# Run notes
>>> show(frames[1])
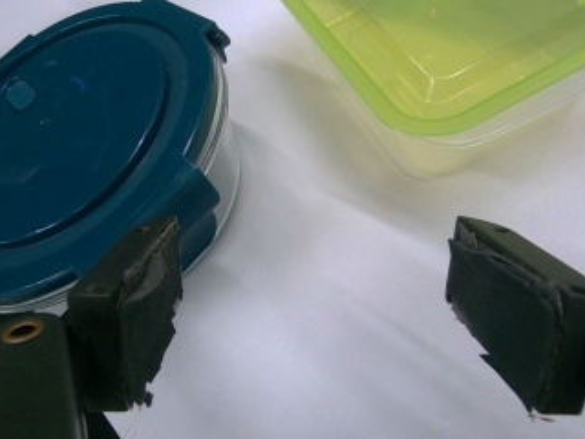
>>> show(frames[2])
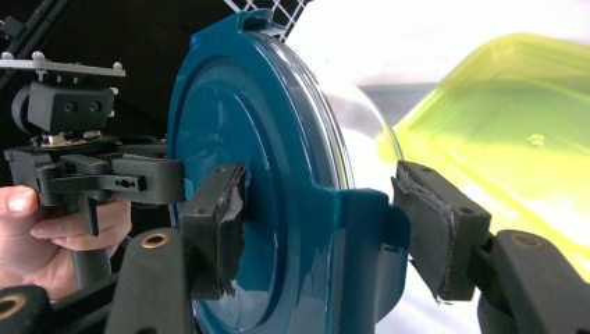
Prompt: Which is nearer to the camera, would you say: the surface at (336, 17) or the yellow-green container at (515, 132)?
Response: the yellow-green container at (515, 132)

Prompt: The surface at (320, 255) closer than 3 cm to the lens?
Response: no

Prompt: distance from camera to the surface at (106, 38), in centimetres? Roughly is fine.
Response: roughly 97 cm

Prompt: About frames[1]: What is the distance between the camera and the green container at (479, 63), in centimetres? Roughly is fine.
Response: roughly 20 cm

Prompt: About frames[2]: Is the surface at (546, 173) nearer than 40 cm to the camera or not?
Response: yes

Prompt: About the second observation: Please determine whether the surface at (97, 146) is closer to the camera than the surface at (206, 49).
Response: no

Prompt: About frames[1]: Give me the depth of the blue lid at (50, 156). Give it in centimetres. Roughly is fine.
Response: roughly 15 cm

